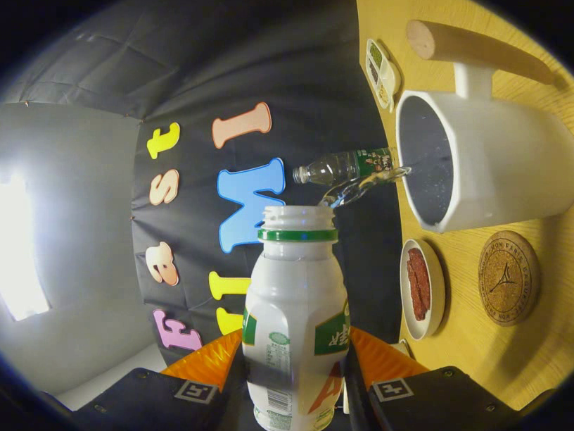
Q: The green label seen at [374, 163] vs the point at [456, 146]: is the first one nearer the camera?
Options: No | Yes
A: No
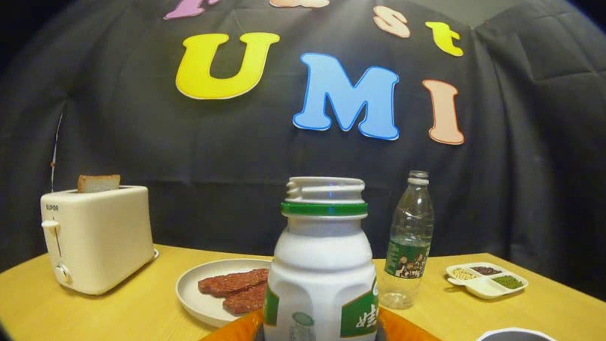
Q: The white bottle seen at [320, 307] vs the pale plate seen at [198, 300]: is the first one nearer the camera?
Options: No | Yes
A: Yes
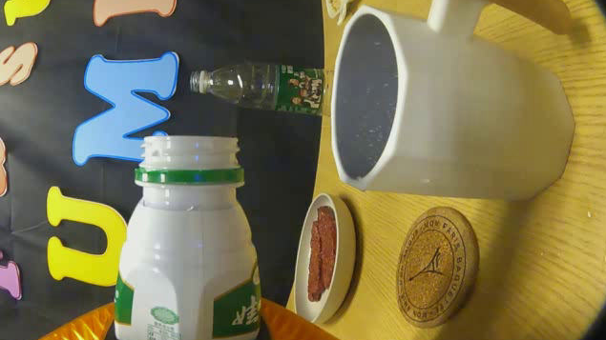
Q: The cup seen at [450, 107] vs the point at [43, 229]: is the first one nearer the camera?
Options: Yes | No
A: Yes
